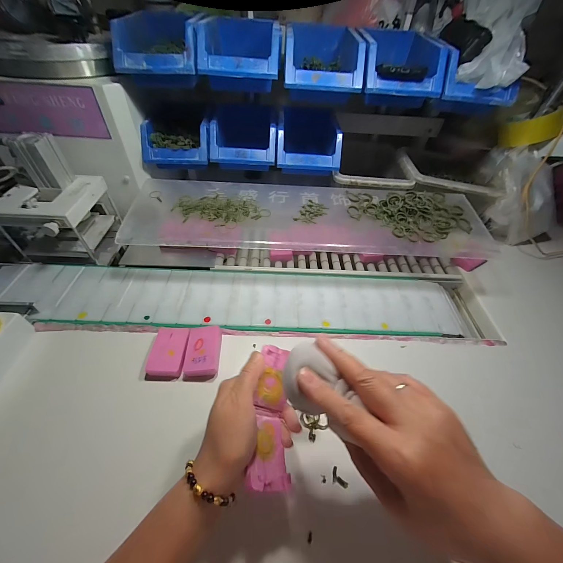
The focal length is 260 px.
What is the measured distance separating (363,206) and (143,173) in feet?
1.433

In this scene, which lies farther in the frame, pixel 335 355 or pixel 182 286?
pixel 182 286

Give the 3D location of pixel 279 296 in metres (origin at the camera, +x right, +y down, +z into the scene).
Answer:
(-0.003, 0.026, 0.456)

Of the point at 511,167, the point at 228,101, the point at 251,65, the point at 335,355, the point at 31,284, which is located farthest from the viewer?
the point at 228,101

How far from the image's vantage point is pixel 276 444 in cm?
26.7

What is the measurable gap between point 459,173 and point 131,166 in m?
0.723

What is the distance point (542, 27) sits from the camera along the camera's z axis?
2.485ft

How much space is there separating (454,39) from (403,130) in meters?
0.221

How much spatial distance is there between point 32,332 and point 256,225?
0.368m

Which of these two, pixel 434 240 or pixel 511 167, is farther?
pixel 511 167

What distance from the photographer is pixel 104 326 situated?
1.338 feet

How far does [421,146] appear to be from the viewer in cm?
64.3

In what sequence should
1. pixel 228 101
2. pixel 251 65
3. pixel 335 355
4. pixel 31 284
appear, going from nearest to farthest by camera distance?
pixel 335 355
pixel 251 65
pixel 31 284
pixel 228 101

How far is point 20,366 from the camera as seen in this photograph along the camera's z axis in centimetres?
36.9

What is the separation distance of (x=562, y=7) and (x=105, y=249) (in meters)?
1.307

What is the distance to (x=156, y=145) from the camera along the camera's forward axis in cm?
52.1

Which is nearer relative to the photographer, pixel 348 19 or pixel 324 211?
pixel 324 211

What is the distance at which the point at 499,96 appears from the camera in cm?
43.4

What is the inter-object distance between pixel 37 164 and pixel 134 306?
27.9 cm

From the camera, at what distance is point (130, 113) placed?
462mm

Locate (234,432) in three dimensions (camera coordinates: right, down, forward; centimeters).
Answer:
(-4.1, 13.2, 23.1)

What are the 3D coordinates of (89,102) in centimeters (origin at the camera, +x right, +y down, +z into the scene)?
(-31.6, -29.5, 43.6)

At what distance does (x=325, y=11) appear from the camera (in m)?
0.570
